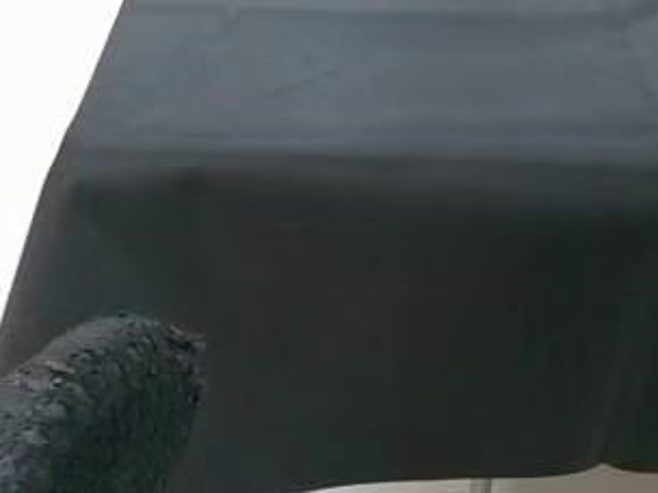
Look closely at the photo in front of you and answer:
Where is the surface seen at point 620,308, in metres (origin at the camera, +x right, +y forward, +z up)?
(0.088, 0.261, -0.019)

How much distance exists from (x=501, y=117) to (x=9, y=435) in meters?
0.211

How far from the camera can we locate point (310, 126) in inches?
10.17

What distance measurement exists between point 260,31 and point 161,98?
0.047 meters

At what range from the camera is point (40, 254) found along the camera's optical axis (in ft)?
0.895

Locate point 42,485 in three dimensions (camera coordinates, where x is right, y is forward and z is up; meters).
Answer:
(-0.021, 0.067, -0.018)

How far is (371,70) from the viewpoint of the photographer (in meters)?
0.278

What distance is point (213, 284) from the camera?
274 mm

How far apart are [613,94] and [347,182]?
0.286ft

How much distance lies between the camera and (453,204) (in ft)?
0.824

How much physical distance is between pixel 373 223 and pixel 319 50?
2.59 inches

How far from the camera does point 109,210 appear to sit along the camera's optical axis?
0.263m

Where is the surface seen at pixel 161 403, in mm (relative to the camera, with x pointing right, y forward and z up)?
(-17, 92, -16)

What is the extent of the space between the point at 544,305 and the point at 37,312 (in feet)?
0.515

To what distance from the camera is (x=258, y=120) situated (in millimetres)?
261

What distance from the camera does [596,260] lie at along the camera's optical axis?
9.96 inches

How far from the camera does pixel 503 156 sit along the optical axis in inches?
9.86

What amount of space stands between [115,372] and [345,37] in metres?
0.225
